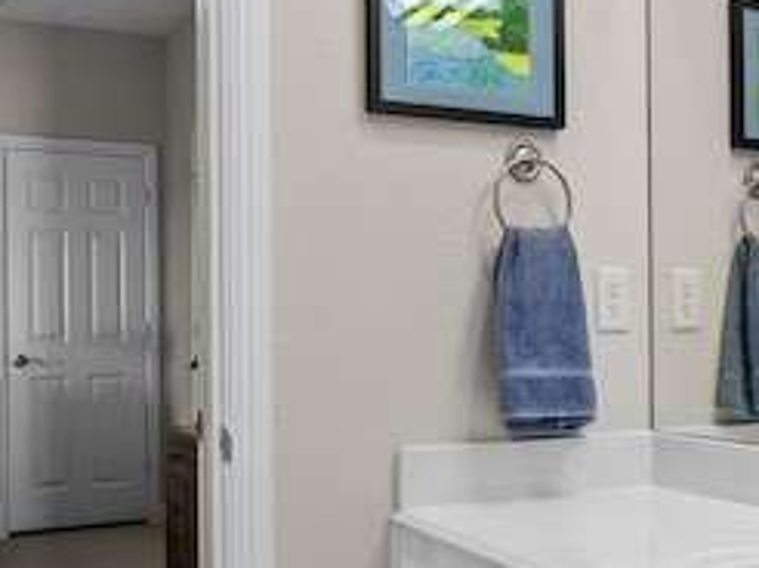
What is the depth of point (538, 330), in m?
1.856
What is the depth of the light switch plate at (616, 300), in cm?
202.0
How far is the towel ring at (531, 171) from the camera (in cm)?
192.3
